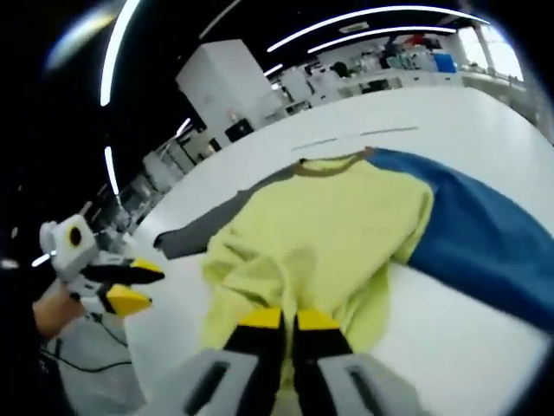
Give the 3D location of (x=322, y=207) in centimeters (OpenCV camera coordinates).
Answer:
(3.9, -1.7, 18.9)

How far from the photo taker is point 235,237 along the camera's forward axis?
0.21 metres

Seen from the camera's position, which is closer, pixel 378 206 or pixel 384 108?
pixel 378 206

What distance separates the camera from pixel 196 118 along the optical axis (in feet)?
8.82

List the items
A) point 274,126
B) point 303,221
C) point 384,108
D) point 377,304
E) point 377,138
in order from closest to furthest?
point 377,304
point 303,221
point 377,138
point 384,108
point 274,126

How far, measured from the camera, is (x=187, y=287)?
226mm

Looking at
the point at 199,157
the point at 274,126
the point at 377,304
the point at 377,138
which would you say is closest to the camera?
the point at 377,304

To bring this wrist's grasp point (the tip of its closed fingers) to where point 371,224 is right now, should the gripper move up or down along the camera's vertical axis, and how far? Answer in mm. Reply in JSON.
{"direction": "up", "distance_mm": 55}

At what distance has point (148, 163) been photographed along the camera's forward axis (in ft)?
13.98

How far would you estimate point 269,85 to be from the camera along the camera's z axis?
102.85 inches

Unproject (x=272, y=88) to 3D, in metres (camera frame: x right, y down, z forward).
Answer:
(-0.239, -2.480, 2.652)

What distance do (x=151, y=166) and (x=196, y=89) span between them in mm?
3493

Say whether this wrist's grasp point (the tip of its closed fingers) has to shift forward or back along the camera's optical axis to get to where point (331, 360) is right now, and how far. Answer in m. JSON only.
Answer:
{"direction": "back", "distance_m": 0.072}

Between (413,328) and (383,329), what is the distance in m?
0.02

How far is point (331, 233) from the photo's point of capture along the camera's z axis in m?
0.14

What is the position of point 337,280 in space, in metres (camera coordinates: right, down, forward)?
(0.032, 0.035, 0.106)

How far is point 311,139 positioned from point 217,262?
374mm

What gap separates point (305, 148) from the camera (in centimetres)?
39.3

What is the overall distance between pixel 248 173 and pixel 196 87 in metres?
3.11

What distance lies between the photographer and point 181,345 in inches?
5.87

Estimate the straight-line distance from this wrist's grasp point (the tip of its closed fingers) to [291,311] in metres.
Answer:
0.02

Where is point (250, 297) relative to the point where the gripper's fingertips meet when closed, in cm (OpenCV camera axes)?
(-3.8, 0.1, 0.3)

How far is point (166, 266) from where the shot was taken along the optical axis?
314 millimetres

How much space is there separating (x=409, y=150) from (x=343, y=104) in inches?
23.31

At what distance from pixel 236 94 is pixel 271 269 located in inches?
114.03

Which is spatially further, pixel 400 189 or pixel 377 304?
pixel 400 189

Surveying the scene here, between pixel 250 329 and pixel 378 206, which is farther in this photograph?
pixel 378 206
